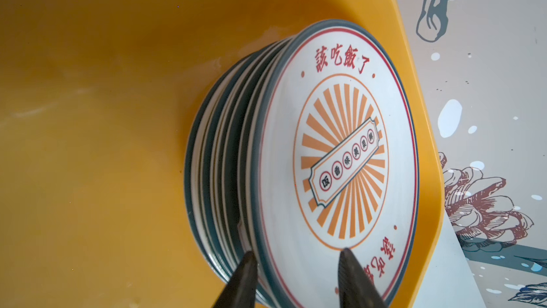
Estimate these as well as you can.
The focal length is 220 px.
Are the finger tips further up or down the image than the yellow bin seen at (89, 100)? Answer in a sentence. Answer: In the image, the finger tips appear further down.
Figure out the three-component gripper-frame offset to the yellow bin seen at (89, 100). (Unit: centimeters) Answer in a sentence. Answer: The TCP reaches the yellow bin after a tool-frame translation of 10.4 cm to the left, 5.1 cm up and 4.7 cm forward.
